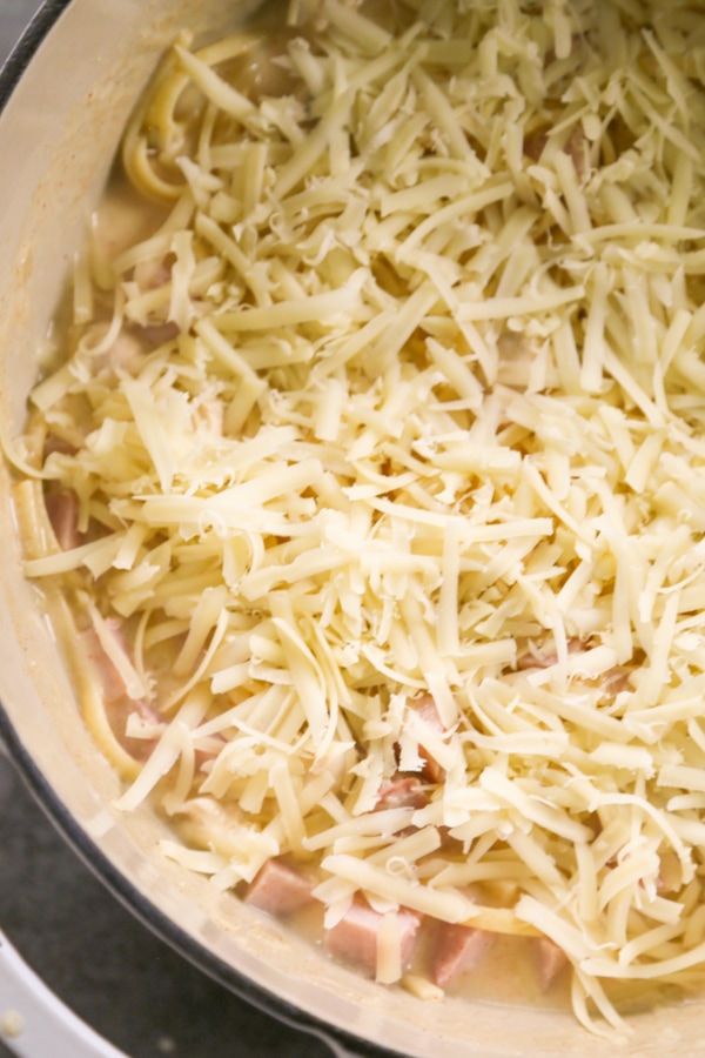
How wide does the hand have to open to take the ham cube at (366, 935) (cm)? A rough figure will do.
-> 2 cm
